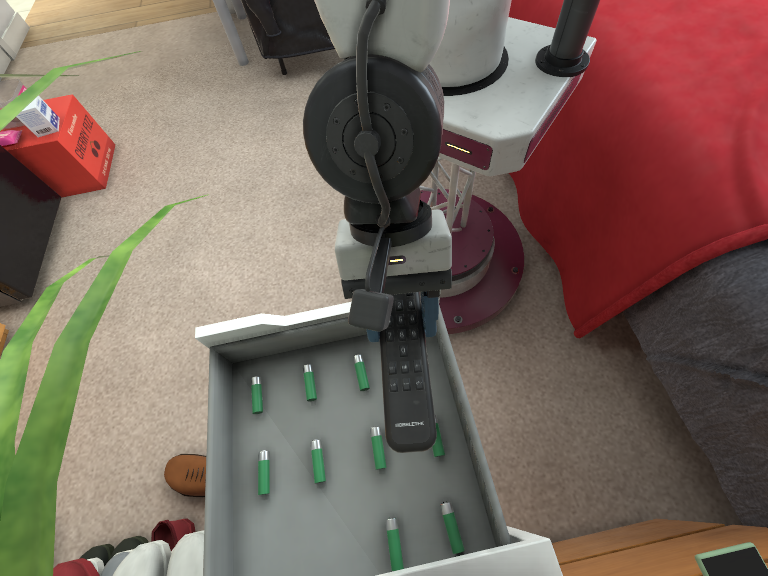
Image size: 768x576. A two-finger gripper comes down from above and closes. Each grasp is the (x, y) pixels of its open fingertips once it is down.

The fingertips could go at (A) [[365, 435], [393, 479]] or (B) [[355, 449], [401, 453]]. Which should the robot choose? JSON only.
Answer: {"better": "B", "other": "slips"}

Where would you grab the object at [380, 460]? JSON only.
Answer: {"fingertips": [[361, 449], [394, 448]]}

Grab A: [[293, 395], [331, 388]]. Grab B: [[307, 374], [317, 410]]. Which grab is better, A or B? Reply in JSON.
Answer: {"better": "A", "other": "finger_hits_object"}

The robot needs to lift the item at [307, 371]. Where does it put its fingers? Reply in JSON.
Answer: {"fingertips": [[298, 386], [323, 380]]}

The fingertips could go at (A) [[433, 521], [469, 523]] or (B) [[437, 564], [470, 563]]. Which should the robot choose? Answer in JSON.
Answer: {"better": "A", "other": "misses"}

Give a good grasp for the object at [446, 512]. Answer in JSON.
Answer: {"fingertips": [[436, 529], [466, 521]]}

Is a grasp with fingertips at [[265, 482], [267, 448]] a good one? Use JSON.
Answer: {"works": false, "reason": "finger_hits_object"}

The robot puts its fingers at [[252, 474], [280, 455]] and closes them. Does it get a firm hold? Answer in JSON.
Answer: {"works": true}

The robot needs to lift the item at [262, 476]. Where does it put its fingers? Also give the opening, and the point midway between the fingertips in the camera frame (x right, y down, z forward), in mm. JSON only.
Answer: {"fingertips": [[252, 475], [279, 470]], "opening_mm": 34, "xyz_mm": [-149, 234, 484]}

